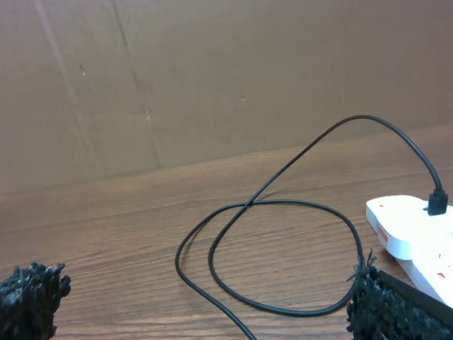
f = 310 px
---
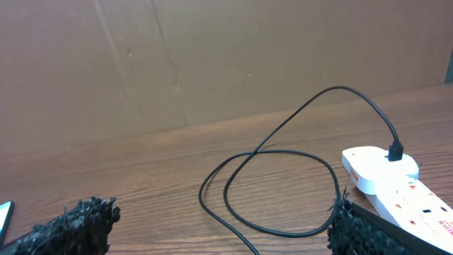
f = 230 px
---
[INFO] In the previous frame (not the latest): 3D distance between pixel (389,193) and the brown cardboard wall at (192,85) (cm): 38
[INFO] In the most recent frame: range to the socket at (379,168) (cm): 28
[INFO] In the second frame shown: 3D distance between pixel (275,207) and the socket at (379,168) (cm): 14
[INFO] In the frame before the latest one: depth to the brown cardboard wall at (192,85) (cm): 59
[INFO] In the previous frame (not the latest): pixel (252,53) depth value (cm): 56
